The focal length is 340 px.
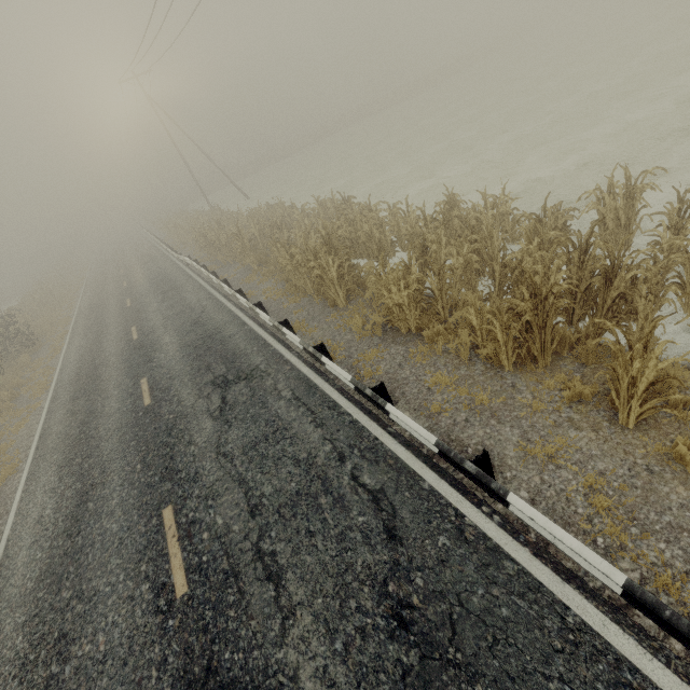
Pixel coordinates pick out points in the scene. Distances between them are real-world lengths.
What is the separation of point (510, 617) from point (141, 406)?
9.45 m

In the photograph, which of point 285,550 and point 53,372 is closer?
point 285,550

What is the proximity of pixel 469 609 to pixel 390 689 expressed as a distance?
1059 mm

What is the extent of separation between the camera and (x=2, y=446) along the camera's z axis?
11.4 m

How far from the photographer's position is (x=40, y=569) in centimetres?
633

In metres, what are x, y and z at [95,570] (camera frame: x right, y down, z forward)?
(-4.17, 3.78, 5.77)

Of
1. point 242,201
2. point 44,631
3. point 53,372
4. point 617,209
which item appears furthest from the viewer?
point 242,201

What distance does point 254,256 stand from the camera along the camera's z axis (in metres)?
15.5

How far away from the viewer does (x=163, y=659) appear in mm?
4289

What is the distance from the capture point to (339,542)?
181 inches

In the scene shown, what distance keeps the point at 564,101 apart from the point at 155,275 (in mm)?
27143

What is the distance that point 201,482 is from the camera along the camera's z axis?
21.0 ft

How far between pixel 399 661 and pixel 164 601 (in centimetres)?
343

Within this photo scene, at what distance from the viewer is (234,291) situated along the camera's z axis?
1162 cm

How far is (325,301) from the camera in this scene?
424 inches

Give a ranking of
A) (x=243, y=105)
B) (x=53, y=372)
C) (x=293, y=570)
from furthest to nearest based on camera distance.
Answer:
(x=243, y=105), (x=53, y=372), (x=293, y=570)

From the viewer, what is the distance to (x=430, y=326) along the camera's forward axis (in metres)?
7.21

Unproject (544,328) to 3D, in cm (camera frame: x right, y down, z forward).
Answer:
(315, -26, 543)

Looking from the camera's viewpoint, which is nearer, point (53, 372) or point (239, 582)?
point (239, 582)

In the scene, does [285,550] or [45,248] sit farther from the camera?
[45,248]

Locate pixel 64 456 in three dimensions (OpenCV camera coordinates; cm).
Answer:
(-743, 295, 912)
